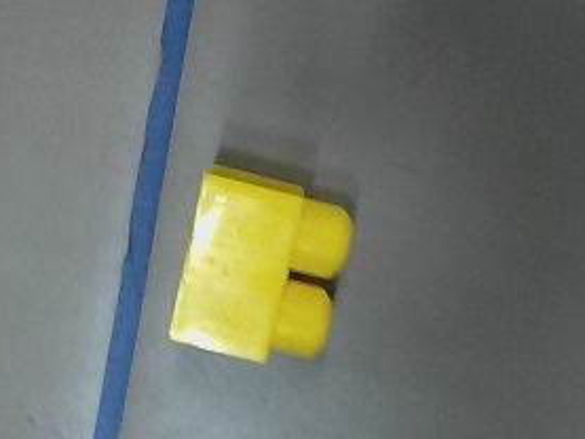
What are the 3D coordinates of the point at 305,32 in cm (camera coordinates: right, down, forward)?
(0.5, -7.0, 36.7)

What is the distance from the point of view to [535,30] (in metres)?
0.36

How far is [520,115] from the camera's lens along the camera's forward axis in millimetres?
369

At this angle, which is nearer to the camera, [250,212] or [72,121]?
[250,212]

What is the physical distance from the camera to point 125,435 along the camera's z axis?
15.69 inches

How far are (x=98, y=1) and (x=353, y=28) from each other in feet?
0.32

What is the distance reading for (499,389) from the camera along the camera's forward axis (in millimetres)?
388

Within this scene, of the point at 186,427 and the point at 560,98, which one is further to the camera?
the point at 186,427

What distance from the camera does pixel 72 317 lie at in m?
0.39

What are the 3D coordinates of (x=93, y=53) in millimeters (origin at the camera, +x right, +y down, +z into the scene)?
(-76, -63, 372)

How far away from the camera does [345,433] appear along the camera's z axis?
39.4cm

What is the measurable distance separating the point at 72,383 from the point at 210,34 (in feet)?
0.49

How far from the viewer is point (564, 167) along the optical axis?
1.219 ft

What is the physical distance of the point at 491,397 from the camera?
0.39 meters

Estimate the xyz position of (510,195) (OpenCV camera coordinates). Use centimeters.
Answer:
(8.3, -0.9, 37.4)

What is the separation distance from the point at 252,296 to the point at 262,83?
81mm

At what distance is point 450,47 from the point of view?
0.37 m

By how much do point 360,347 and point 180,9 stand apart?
0.15 meters

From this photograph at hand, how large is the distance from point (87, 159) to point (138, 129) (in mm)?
23

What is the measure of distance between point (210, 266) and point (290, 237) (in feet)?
0.10
